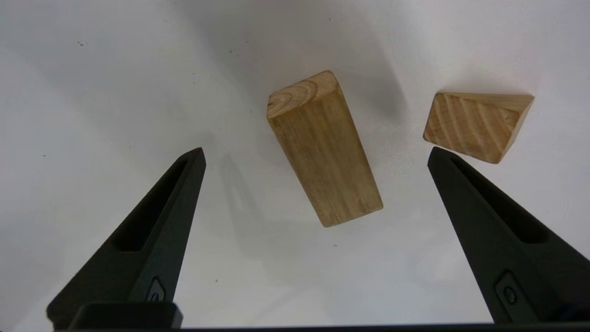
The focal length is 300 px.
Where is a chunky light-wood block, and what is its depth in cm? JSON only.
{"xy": [308, 115], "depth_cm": 10.8}
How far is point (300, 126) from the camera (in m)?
0.11
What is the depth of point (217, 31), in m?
0.12
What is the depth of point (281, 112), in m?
0.11
